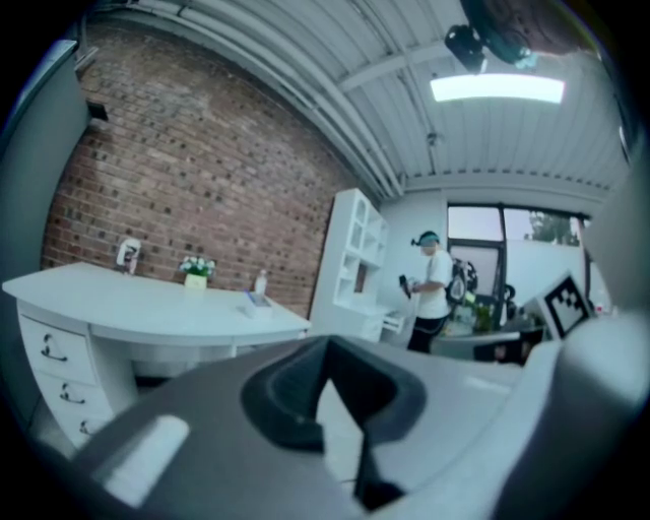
The distance between the lens and the surface at (355,238) is 1.6 m.
In terms of distance to the camera, between the surface at (433,207) and the surface at (319,194) the larger belongs to the surface at (433,207).
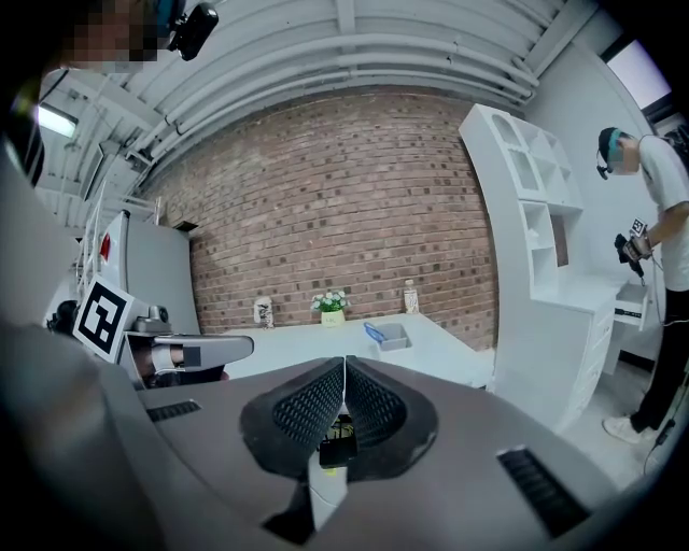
The distance between the lens and the surface at (261,203) is 0.9 m.
In terms of distance to the camera, between the surface at (229,342) and the surface at (462,363) the larger belongs to the surface at (462,363).
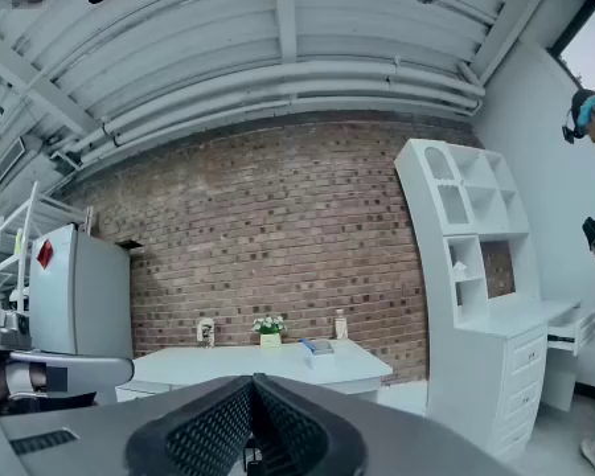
The distance between the lens and the surface at (282,187) is 1.4 m.
